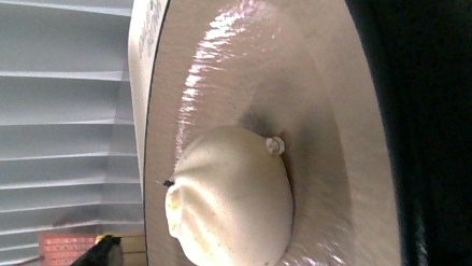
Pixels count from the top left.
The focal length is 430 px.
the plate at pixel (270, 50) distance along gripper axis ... 7.8 cm
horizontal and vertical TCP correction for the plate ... right 0.9 cm; up 2.4 cm
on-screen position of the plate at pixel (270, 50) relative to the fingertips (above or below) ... above
